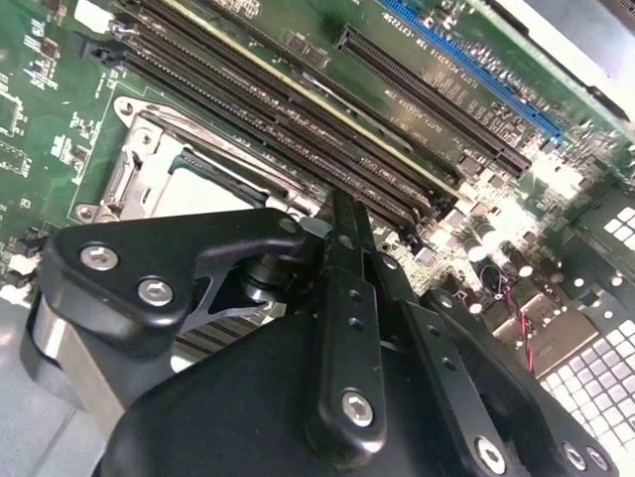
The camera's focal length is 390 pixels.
Input: In terms of distance from the camera, does the spot at pixel (508, 264) exceed the spot at pixel (202, 78)?
Output: Yes
Input: Please report the distance between the lens and the spot at pixel (104, 299). (Unit: centimeters)
Output: About 6.4 cm
Input: The spot at pixel (104, 299) to the spot at pixel (508, 264), how far (centimeters)?
Output: About 17.9 cm
Input: From this vantage point, how far off is the spot at pixel (608, 199) (centimeters)?
Output: About 17.0 cm
Input: Between the spot at pixel (470, 450) and the spot at pixel (382, 201), how much farther out is the latter (centimeters)?
Output: About 11.3 cm
Input: Please tell me the depth of the spot at pixel (594, 233) as seen from the camera. (Unit: centimeters)
Output: About 17.0 cm
